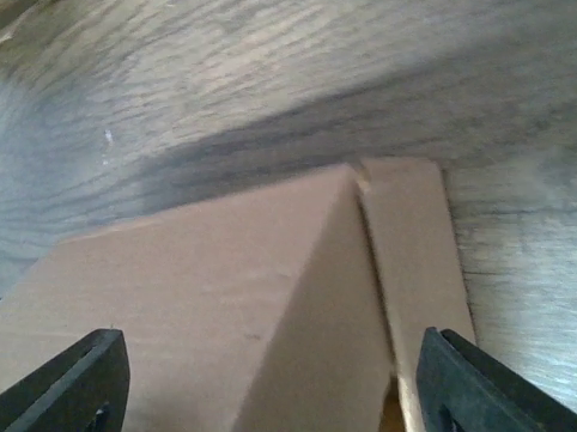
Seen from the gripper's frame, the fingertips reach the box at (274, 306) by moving 0.00 metres right, 0.00 metres up and 0.01 metres forward.
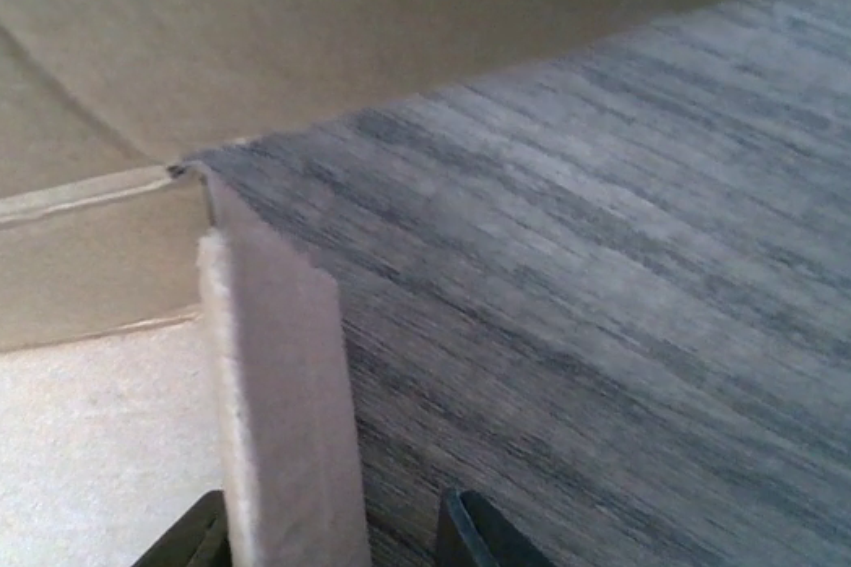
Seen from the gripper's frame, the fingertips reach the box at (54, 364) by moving 0.05 metres left, 0.01 metres up and 0.03 metres forward.
